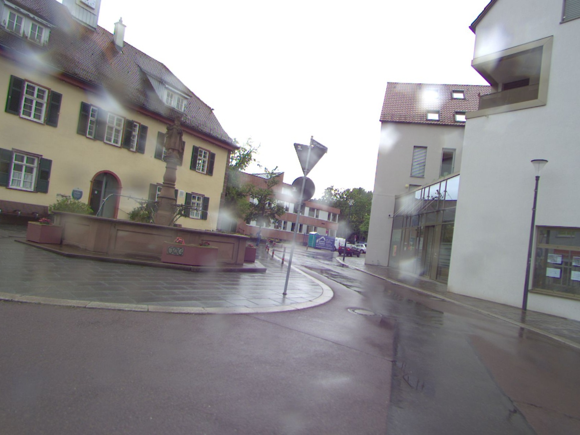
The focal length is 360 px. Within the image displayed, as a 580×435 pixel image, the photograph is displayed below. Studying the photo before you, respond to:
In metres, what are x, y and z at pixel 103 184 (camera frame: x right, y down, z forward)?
(-10.76, -1.83, 21.30)

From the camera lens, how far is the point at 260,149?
38.1 m

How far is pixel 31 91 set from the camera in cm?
1691

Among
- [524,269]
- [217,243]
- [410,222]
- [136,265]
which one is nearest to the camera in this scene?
[136,265]

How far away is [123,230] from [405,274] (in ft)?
52.0

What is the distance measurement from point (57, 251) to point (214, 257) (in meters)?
3.81

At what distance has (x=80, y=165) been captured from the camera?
735 inches

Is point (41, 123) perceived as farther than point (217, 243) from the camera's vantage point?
Yes

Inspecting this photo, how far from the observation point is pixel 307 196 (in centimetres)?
863

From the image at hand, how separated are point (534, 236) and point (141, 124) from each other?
66.5 ft

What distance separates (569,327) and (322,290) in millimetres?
8486

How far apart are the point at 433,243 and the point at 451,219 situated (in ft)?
7.28

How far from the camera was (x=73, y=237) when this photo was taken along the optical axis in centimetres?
1063

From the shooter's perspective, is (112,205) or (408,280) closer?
(408,280)

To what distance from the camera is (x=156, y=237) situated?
33.4 ft

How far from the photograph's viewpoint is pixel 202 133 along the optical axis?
24134mm

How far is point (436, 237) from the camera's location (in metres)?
18.5

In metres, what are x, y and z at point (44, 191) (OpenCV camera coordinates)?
(-11.44, -1.15, 17.36)

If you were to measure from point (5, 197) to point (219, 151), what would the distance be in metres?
13.1

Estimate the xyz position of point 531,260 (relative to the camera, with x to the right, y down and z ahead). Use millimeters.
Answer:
(8234, 1417, 11747)

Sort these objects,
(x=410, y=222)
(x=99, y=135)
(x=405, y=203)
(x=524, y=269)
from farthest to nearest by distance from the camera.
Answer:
(x=405, y=203) > (x=410, y=222) > (x=99, y=135) > (x=524, y=269)

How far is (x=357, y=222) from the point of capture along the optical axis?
76.2 m

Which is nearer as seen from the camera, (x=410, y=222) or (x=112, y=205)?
(x=112, y=205)
